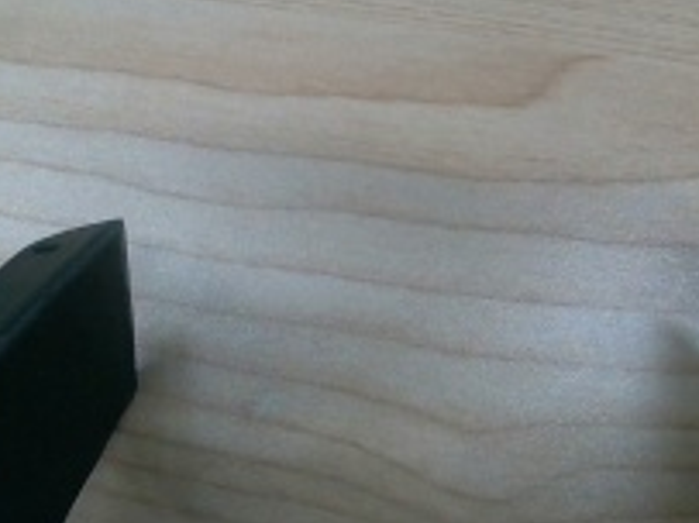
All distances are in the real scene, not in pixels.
- What is the direct line distance between the point at (456, 435) and the point at (56, 115)? Tell me briefly.
- ~10.7 cm
- Estimate depth: the point at (456, 435). Tell me briefly.
- 13.8 cm, roughly.
- So how far is the point at (266, 442) from the point at (490, 290)? Tell me briefly.
- Just about 5.1 cm.
- how far away is the point at (645, 153) from the point at (580, 87)
Tell me briefly.
- approx 2.0 cm
- What's the depth of the point at (645, 153) in this frame? Tell me briefly.
- Close to 15.4 cm.
